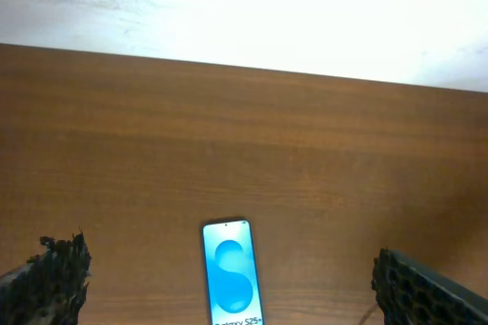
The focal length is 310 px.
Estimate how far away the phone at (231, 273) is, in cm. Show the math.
True span ≈ 7.4 cm
Edge pixels: (207, 276), (256, 271)
Span in pixels = √((256 - 207)² + (276 - 271)²) = 49 px
Depth = focal length × true span / span in pixels = 310 × 7.4 / 49 = 46.8 cm
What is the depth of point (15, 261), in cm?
43.1
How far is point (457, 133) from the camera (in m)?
0.59
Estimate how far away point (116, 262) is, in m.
0.45
